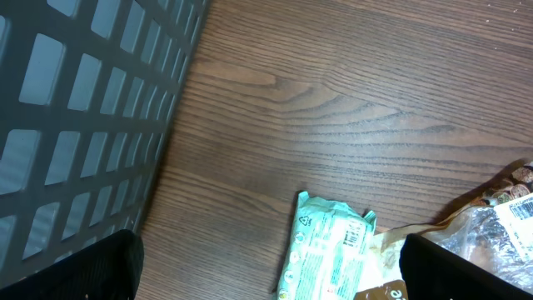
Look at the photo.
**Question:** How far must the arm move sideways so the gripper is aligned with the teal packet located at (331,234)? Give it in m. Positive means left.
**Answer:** -0.062

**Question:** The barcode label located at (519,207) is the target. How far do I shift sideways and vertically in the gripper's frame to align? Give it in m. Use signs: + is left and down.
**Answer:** -0.220, 0.076

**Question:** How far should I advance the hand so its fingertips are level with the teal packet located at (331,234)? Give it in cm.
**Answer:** 12.5

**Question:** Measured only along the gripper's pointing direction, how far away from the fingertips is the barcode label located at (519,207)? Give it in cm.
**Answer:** 11.8

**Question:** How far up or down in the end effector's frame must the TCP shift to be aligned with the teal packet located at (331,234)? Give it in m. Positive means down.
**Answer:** 0.113

